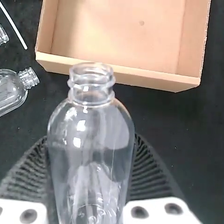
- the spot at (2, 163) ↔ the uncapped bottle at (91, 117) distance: 174 millimeters
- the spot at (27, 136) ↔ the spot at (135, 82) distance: 132 millimeters
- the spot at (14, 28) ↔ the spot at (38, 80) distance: 67 millimeters
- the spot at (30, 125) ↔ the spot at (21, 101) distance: 31 millimeters
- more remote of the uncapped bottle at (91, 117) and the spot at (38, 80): The spot at (38, 80)
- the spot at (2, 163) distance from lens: 227 millimeters
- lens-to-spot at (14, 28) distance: 231 millimeters
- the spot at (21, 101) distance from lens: 217 millimeters
